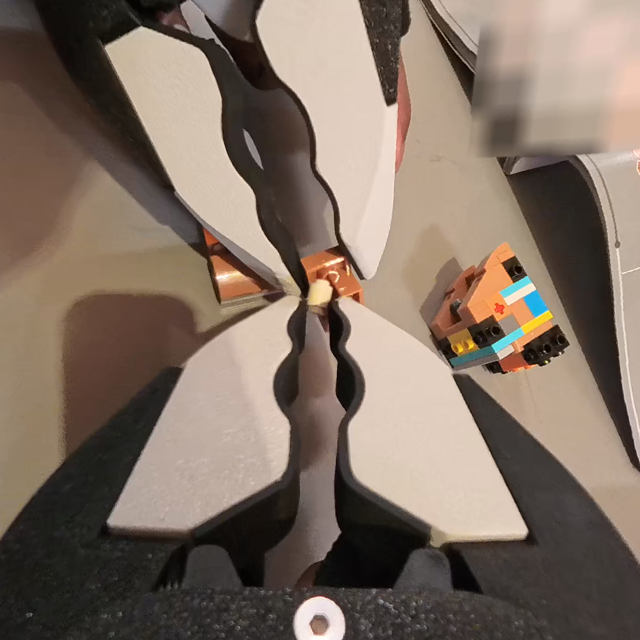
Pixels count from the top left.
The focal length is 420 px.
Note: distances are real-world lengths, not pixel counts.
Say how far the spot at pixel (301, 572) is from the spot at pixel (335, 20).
~17.6 cm

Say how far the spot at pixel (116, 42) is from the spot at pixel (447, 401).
~12.6 cm

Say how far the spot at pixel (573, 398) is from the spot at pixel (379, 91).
~16.9 cm

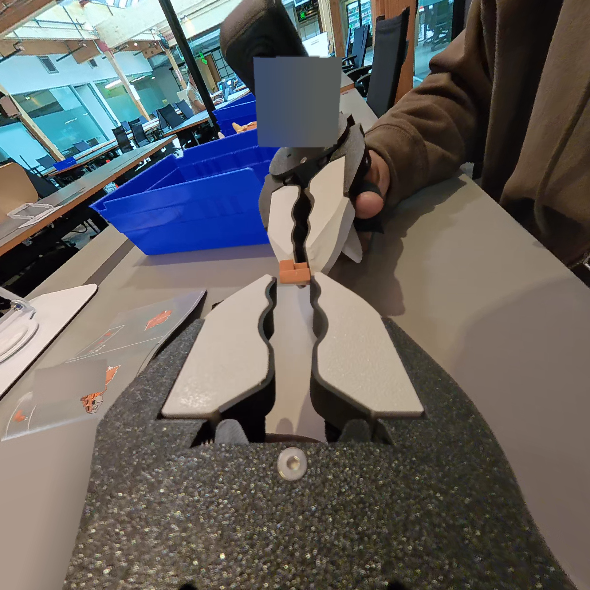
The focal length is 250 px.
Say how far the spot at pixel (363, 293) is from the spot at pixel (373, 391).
~17.3 cm

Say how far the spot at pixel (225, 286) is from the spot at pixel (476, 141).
~35.5 cm

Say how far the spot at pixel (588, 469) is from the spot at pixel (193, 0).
~739.8 cm

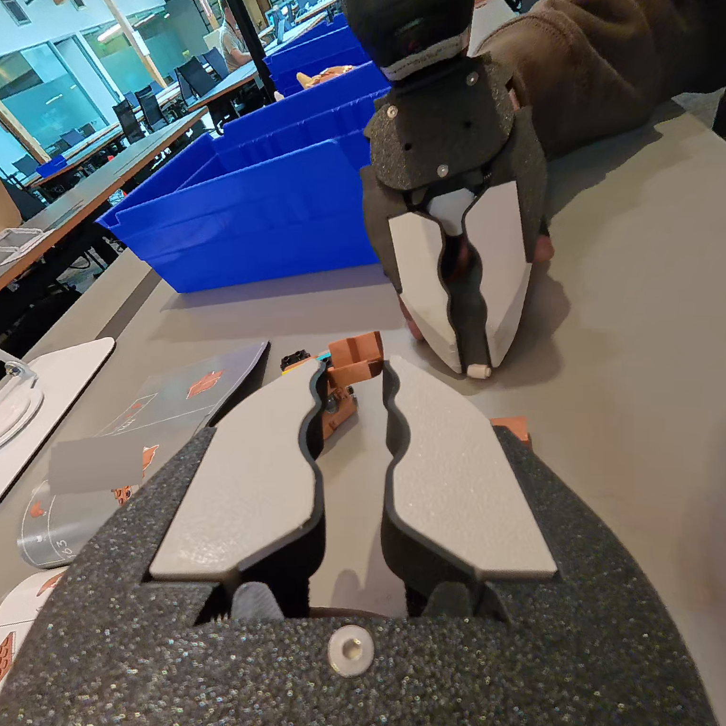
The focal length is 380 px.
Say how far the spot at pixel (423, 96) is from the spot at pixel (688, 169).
~20.4 cm

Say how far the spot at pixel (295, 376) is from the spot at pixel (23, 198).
~370.4 cm

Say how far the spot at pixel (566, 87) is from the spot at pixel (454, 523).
~32.8 cm

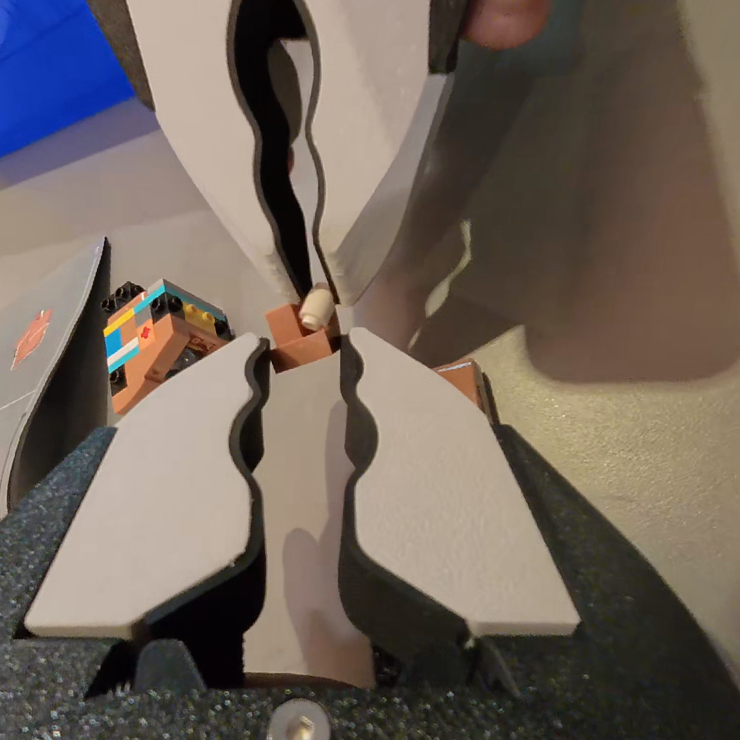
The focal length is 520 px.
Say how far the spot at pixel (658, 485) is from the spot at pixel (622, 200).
~7.4 cm

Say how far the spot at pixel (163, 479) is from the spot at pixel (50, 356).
~17.2 cm

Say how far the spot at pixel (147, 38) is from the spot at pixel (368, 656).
~16.0 cm

